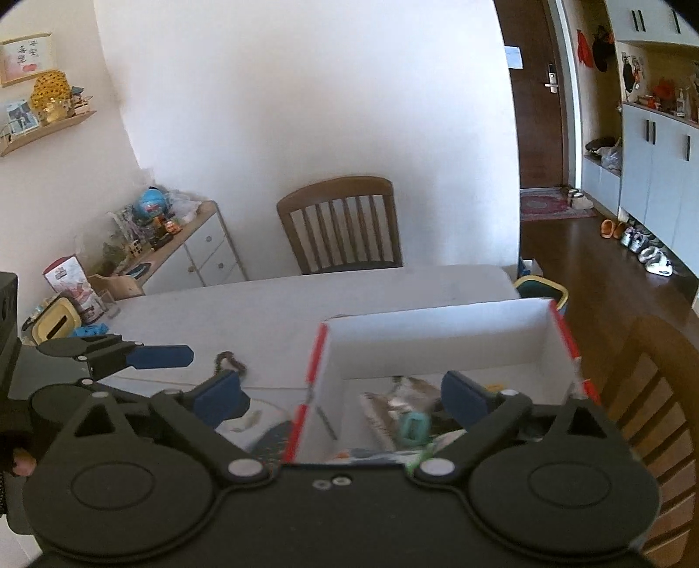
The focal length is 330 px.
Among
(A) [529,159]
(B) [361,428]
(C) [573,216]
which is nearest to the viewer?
(B) [361,428]

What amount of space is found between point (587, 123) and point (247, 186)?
2.794m

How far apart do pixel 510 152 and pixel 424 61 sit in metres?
0.483

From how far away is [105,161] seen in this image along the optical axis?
1.067 meters

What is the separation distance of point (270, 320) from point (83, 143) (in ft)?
4.017

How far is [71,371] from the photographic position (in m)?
0.150

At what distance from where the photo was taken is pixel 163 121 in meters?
1.140

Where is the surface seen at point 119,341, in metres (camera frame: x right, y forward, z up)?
(-0.180, 0.216, -0.034)

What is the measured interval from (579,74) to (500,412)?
313.7cm

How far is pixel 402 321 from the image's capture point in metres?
0.383

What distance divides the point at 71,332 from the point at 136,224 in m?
0.647

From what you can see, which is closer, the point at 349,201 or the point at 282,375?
the point at 282,375

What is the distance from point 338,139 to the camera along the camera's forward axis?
3.772ft

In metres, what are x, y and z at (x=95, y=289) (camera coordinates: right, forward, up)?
(-0.853, 0.885, 0.029)

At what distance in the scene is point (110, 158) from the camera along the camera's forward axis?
109.0 cm

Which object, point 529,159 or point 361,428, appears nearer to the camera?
point 361,428

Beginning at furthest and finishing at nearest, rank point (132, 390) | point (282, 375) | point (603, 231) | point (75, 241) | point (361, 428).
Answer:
point (603, 231) > point (75, 241) > point (132, 390) > point (282, 375) > point (361, 428)

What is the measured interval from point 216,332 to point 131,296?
0.521 m

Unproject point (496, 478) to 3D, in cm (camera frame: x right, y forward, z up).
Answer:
(2.9, 4.9, -3.4)

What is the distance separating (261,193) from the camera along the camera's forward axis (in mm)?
1322

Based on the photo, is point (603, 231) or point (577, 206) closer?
point (603, 231)

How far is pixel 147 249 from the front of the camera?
3.776ft

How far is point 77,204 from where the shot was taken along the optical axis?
0.930m
